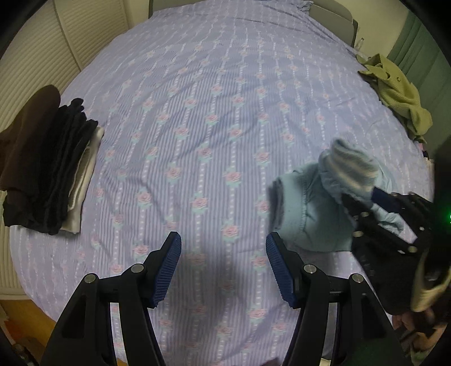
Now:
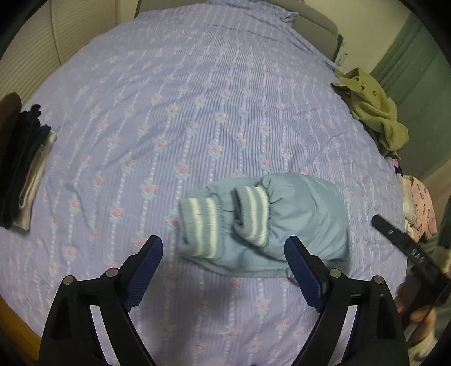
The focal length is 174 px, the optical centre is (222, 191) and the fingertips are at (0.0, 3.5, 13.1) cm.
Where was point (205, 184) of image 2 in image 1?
[286, 169]
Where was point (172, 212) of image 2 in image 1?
[261, 197]
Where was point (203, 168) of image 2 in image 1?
[281, 155]
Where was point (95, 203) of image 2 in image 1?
[172, 195]
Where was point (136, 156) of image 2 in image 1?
[213, 145]
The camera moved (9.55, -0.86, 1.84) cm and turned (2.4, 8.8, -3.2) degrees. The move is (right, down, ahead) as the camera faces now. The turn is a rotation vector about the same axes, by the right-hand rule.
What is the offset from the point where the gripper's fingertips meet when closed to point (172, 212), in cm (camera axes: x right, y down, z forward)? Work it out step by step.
In image 1: (261, 197)
Lens distortion: small
With the camera's turn undone = (261, 197) rotated by (-2.4, -8.8, 3.2) degrees = (233, 206)
Shift in x = 233 - 172 = 61 px
Pixels from centre = 233 - 222 = 11 px
Depth = (focal length * move right - pixels from centre * move ahead) / shift = (174 * 9.55 - 11 * 1.84) / 61 = (1661.7 - 20.24) / 61 = 1641.46 / 61 = 26.9 cm
Right of the camera ≈ -8.1 cm
Down from the camera ≈ 3.3 cm
From the fingertips = (right, down, depth) - fingertips = (-8.1, 3.3, 26.9) - (0.0, 3.5, 13.1) = (-8.1, -0.2, 13.8) cm
Between the fingers? no
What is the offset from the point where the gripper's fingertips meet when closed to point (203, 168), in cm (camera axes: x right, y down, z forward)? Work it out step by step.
In image 1: (281, 155)
Lens distortion: too large to triangulate
Depth ≈ 29.5 cm
Right of the camera ≈ -3.4 cm
Down from the camera ≈ -3.9 cm
From the fingertips = (right, down, depth) - fingertips = (-3.4, -3.9, 29.5) - (0.0, 3.5, 13.1) = (-3.4, -7.4, 16.4) cm
Between the fingers? no
